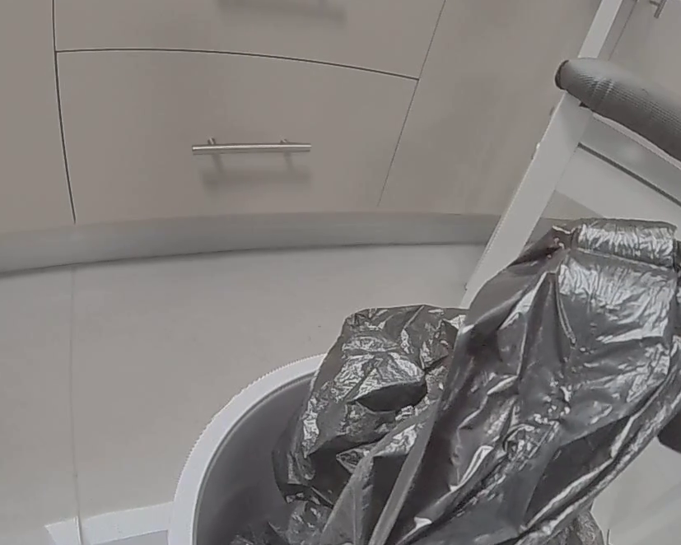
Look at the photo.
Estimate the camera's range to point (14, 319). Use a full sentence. In camera coordinates, point (14, 319) has a depth of 20 inches.
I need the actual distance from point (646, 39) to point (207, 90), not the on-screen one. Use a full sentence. Point (207, 90) lies at a distance from point (646, 39) of about 30 inches.
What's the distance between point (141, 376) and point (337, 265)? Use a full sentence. As the crow flies, point (141, 376) to point (337, 265) is 15 inches.
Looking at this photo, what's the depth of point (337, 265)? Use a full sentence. The range from the camera to point (337, 265) is 30 inches.
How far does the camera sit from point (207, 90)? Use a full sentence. Point (207, 90) lies at roughly 19 inches from the camera.
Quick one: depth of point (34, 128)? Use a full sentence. The distance between the lens and point (34, 128) is 17 inches.
